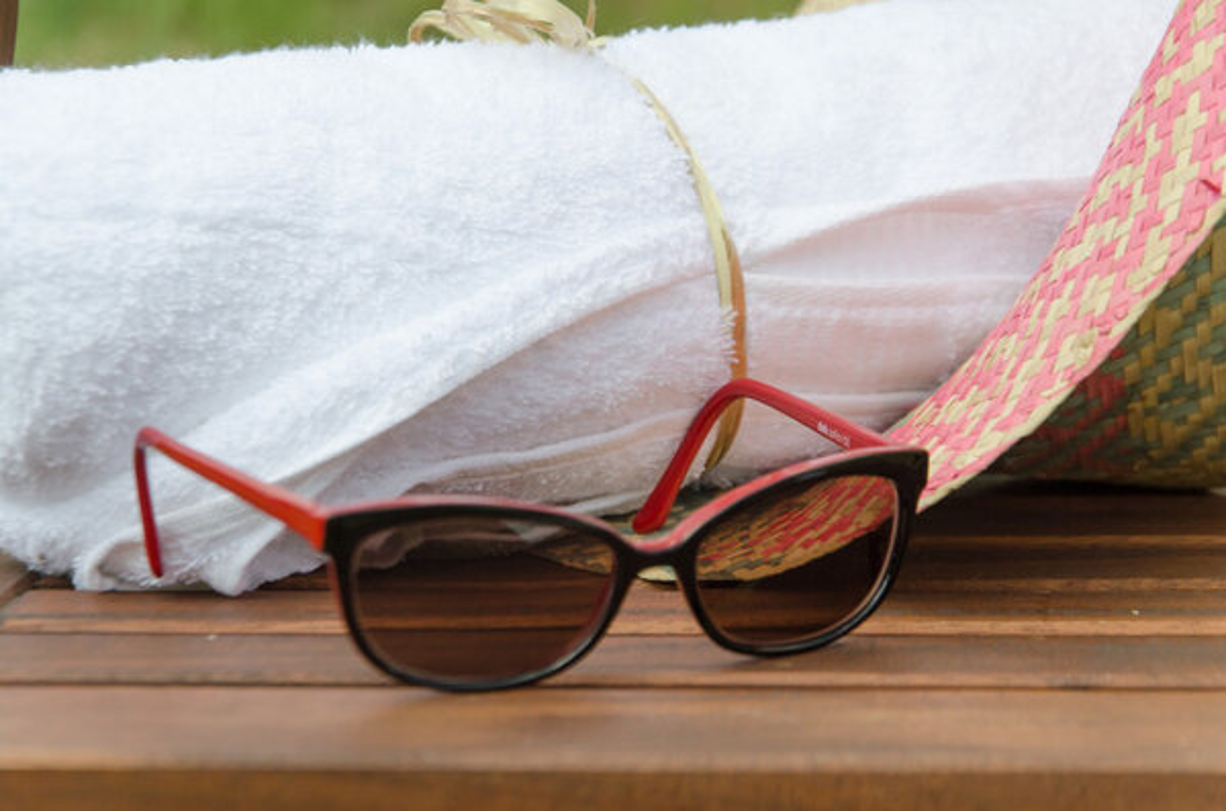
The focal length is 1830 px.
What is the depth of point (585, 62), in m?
0.447
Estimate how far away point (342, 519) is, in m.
0.350
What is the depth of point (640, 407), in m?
0.430
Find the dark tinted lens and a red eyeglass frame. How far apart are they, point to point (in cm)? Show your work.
Dark tinted lens: at (479, 595), depth ≈ 40.2 cm
Red eyeglass frame: at (630, 556), depth ≈ 36.8 cm
Gap across the image ≈ 3.5 cm
Depth gap = 40.2 - 36.8 = 3.4 cm
Straight-line distance = sqrt(gap across the image^2 + depth gap^2) = sqrt(3.5^2 + 3.4^2) = 4.9 cm
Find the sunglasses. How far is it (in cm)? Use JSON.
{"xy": [583, 568], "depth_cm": 39.7}
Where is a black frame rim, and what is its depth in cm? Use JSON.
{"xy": [634, 564], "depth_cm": 36.8}
